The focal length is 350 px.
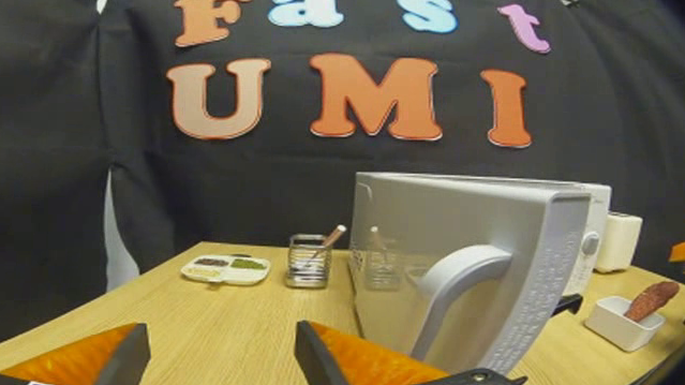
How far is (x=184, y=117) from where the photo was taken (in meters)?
0.950

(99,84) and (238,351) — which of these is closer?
(238,351)

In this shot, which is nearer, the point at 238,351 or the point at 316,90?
the point at 238,351

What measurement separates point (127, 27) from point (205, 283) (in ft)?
3.549

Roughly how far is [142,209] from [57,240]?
323 mm

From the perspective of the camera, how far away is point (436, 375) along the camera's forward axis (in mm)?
108

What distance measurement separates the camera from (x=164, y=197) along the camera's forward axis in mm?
1033

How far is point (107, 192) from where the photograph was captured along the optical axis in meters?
0.967

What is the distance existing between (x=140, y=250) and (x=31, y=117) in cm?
63.3

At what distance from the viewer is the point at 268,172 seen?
981 mm

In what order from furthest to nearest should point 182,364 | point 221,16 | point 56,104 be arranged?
point 221,16
point 56,104
point 182,364

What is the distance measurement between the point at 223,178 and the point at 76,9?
3.032 ft

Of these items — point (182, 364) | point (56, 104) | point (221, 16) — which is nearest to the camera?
point (182, 364)

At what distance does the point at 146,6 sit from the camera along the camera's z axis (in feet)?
3.025

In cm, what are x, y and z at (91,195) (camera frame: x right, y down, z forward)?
(-79.2, 1.1, 88.1)

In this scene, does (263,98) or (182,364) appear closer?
(182,364)

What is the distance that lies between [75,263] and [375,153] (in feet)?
3.282

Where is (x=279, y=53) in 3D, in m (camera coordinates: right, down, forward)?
(-0.164, -0.481, 0.956)

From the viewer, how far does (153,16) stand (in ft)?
3.045

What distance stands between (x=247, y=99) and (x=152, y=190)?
19.02 inches

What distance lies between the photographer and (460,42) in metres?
0.959

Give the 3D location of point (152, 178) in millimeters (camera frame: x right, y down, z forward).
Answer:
(-633, -56, 1025)

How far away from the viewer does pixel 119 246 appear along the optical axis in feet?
3.270
